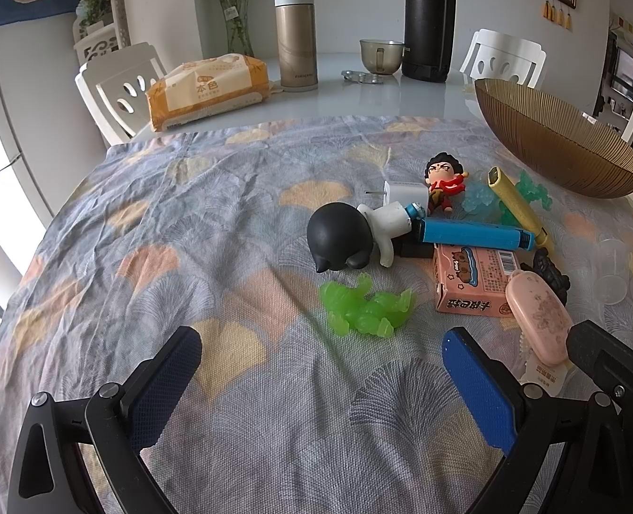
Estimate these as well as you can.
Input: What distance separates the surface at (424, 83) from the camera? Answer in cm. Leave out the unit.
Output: 52
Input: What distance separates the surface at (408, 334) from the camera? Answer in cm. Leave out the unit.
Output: 14
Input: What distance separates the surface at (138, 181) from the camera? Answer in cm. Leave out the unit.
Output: 26
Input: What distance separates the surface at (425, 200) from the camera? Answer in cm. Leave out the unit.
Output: 18
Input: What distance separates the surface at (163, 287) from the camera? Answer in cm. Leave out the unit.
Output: 17
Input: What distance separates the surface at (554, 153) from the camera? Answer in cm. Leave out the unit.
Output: 19
